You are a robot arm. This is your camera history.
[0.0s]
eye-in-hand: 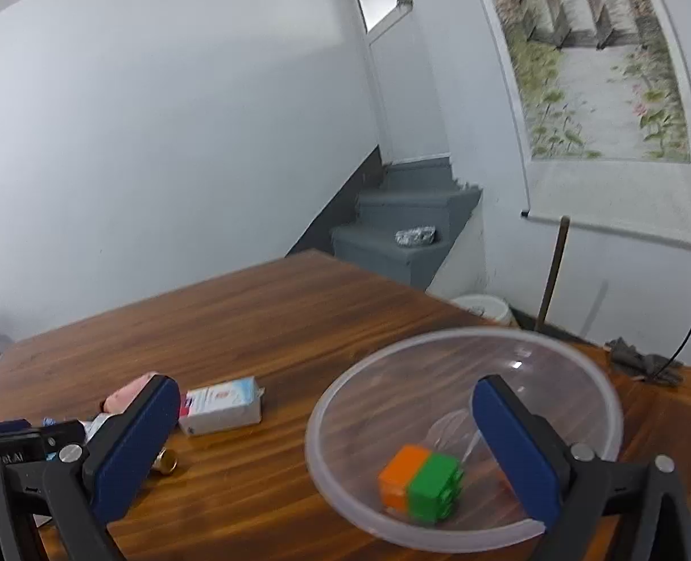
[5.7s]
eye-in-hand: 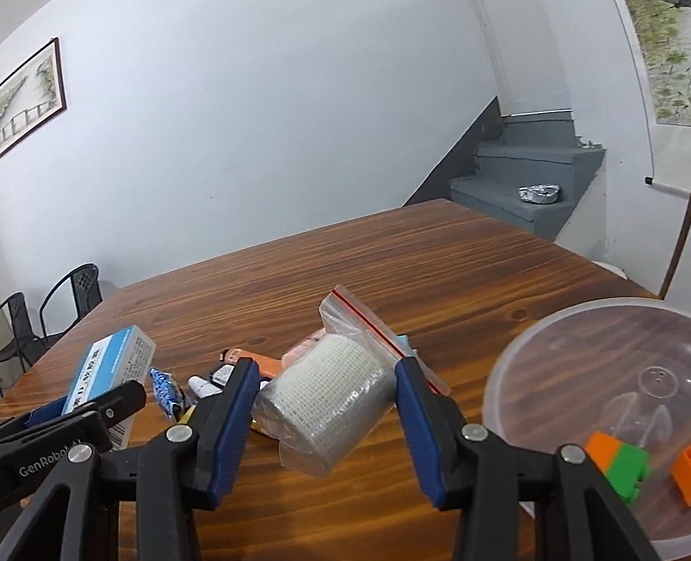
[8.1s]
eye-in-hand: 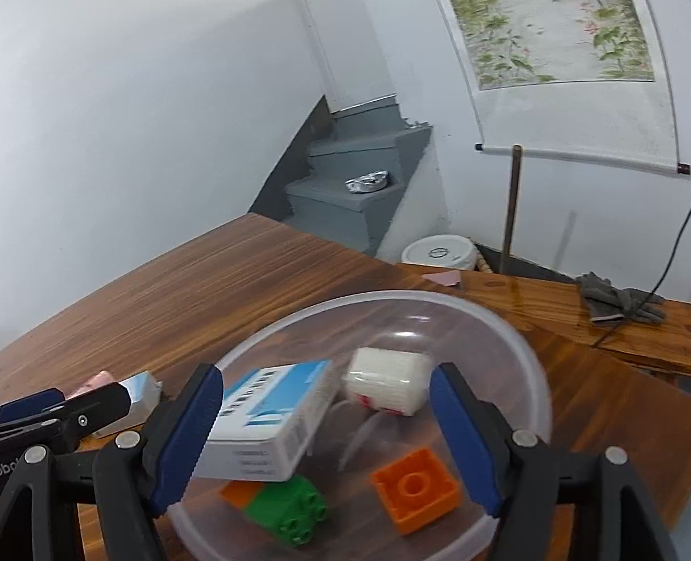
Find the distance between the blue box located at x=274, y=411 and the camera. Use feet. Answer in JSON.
{"answer_ft": 0.5}
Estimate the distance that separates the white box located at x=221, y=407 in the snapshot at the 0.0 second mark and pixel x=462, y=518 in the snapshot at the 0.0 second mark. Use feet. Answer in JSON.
{"answer_ft": 0.7}
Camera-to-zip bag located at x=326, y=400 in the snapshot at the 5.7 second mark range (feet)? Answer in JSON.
{"answer_ft": 0.3}
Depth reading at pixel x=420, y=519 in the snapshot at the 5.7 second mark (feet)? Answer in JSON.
{"answer_ft": 0.5}
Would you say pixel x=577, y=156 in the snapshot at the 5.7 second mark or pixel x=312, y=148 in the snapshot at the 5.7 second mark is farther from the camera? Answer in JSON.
{"answer": "pixel x=312, y=148 in the snapshot at the 5.7 second mark"}
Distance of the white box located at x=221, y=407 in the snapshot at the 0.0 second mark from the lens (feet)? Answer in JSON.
{"answer_ft": 1.0}
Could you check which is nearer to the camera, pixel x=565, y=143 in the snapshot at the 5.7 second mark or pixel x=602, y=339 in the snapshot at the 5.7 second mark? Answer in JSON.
{"answer": "pixel x=602, y=339 in the snapshot at the 5.7 second mark"}
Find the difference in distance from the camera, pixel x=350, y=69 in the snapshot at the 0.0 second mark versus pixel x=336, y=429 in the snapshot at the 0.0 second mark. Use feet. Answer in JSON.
{"answer_ft": 5.7}
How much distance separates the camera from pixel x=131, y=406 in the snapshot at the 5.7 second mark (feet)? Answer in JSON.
{"answer_ft": 0.5}
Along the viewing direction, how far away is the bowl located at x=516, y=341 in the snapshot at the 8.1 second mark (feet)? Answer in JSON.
{"answer_ft": 0.6}
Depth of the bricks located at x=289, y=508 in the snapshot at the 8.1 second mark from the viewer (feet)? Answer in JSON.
{"answer_ft": 0.4}
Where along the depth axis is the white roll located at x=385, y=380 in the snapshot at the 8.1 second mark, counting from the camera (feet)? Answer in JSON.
{"answer_ft": 0.6}
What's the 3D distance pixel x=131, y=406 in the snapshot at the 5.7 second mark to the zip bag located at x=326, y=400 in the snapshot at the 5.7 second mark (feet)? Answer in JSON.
{"answer_ft": 0.4}
